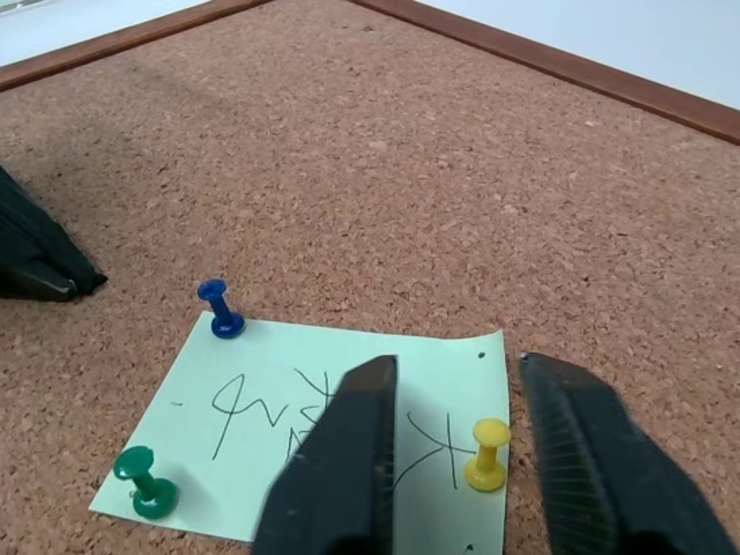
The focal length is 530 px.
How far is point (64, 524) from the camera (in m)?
0.100
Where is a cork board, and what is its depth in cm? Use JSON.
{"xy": [388, 176], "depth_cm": 17.1}
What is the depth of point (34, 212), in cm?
13.4
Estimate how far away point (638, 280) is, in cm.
13.9
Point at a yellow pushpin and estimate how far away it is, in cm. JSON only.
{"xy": [488, 451], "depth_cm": 9.8}
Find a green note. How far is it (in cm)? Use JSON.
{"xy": [265, 451], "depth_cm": 10.9}
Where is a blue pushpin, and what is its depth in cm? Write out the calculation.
Location: (222, 308)
Edges: (207, 281), (233, 336)
Size in the image = sqrt((233 - 207)^2 + (336 - 281)^2) = 61 px
Real size ≈ 1.5 cm
Depth = focal length * real size / size in the image = 530 * 1.5 / 61 = 13.0 cm
